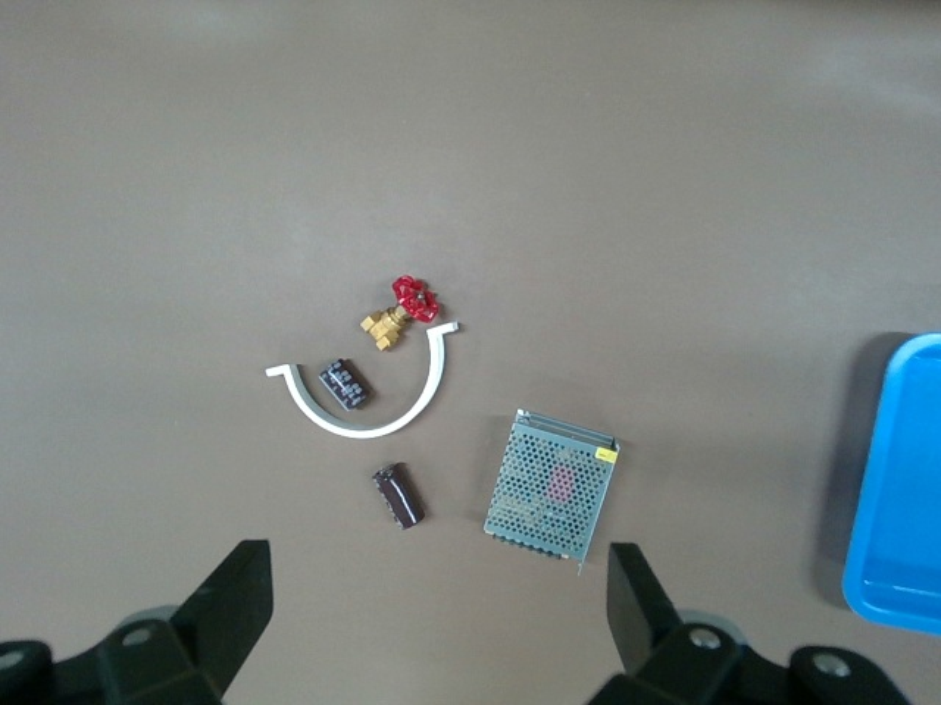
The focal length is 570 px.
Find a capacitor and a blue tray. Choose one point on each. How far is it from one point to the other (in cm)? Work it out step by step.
Capacitor: at (397, 497), depth ≈ 56.7 cm
Blue tray: at (897, 500), depth ≈ 52.2 cm
Offset in the image plane ≈ 46.7 cm
Depth offset = 56.7 - 52.2 = 4.5 cm
Total distance = √(offset in the image plane² + depth offset²) = √(46.7² + 4.5²) = 46.9 cm
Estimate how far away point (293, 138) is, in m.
0.574
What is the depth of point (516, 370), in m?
0.563
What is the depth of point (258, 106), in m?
0.576
